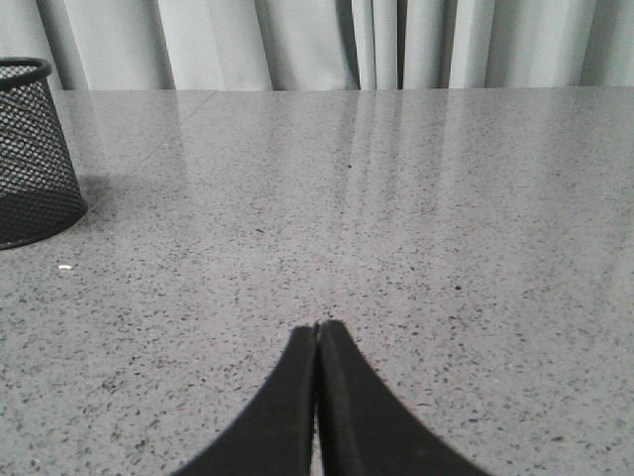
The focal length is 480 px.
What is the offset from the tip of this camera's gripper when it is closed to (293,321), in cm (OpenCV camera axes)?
(-1.4, 1.3, 11.5)

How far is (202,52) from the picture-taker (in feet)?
1.988

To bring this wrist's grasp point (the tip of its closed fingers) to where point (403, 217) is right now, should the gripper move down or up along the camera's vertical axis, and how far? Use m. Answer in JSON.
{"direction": "up", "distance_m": 0.038}

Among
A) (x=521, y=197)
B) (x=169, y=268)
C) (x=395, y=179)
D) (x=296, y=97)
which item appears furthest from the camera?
(x=296, y=97)

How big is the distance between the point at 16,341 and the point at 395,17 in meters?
0.528

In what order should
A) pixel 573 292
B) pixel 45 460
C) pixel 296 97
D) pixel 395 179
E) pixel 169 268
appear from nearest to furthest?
pixel 45 460 < pixel 573 292 < pixel 169 268 < pixel 395 179 < pixel 296 97

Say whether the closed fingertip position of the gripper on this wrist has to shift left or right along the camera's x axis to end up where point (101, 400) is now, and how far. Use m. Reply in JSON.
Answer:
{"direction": "left", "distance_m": 0.088}

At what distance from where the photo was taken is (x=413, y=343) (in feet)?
0.712

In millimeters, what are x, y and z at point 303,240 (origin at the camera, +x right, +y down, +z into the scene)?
(-10, 8, 297)

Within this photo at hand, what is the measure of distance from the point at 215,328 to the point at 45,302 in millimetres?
94

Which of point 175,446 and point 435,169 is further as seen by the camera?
point 435,169

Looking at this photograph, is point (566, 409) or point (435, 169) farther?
point (435, 169)

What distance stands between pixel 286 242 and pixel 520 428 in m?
0.163

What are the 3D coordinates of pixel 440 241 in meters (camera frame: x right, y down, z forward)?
(0.072, 0.008, 0.290)

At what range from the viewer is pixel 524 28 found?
589 millimetres

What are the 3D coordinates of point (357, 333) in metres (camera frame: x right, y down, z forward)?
(0.017, 0.049, 0.223)

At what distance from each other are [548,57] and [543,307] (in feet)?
1.520

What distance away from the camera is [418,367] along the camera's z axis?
8.05 inches

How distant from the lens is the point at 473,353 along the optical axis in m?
0.210

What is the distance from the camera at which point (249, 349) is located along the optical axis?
0.216 meters

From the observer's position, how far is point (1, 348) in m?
0.222

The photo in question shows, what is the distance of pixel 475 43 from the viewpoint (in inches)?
23.16

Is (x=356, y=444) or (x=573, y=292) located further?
(x=573, y=292)

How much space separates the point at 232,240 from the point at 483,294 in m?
0.149

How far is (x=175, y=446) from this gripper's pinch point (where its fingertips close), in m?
0.091

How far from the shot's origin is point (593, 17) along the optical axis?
574 millimetres

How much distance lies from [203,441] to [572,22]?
599mm
